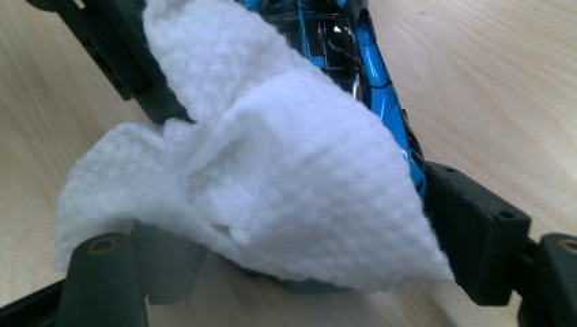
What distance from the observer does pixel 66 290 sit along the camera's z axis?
49mm

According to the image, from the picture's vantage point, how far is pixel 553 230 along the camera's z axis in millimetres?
102

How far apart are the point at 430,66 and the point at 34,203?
0.179m

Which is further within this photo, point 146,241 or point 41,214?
point 41,214

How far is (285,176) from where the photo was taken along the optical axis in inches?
1.93

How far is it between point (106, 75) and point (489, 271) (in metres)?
0.097

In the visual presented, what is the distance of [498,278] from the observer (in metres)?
0.063

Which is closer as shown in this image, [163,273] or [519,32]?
[163,273]

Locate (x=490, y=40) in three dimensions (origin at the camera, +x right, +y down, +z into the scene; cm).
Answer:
(10.5, -6.4, 15.3)

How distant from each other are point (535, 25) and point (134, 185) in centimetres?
20.7

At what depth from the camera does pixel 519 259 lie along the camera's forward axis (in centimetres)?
6.1

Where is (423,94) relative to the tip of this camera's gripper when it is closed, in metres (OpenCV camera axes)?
(0.053, -0.038, 0.022)

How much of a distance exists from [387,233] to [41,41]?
197 mm

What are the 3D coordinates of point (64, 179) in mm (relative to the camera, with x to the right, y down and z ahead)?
(-87, 6, 114)

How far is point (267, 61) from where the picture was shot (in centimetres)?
5.8

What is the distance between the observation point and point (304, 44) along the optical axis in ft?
0.298

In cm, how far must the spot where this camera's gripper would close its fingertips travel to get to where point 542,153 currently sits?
9.4

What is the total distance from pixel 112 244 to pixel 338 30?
87mm

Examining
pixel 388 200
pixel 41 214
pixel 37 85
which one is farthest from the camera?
pixel 37 85

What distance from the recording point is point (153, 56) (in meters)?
0.063

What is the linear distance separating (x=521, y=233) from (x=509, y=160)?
7.0 cm

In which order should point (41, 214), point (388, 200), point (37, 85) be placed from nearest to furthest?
point (388, 200), point (41, 214), point (37, 85)

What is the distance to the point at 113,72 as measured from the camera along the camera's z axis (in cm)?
6.8

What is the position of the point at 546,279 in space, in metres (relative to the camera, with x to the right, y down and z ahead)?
(0.046, 0.021, 0.053)

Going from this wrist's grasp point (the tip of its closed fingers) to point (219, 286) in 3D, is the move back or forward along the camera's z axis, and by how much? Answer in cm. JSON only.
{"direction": "back", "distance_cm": 1.8}

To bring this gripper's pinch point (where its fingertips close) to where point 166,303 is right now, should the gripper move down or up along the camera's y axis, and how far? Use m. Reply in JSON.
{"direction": "down", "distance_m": 0.027}

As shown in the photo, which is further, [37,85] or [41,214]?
[37,85]
